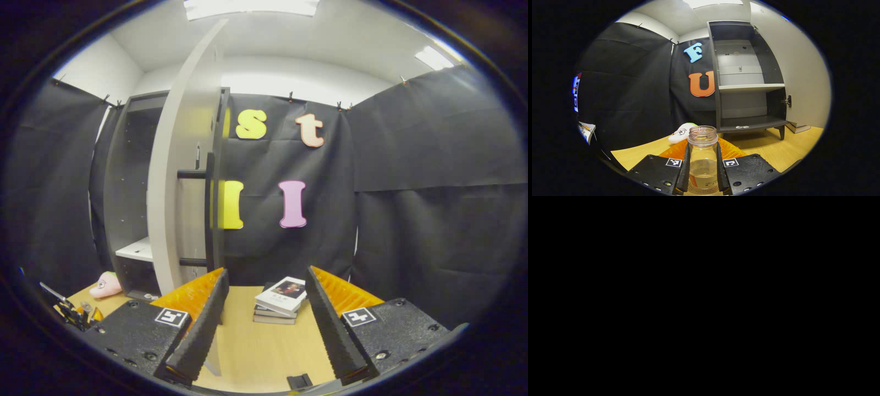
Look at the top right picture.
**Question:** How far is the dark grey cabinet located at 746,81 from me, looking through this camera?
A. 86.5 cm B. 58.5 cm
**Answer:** B

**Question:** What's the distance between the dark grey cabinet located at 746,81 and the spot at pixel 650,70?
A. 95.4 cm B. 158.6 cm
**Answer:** A

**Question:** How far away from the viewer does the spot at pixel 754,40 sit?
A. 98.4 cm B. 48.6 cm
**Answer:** B

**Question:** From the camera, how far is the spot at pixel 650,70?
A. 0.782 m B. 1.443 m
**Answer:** A

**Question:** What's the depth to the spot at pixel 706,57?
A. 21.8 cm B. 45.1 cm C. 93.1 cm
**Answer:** C

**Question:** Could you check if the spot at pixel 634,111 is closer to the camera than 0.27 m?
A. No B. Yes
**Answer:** A

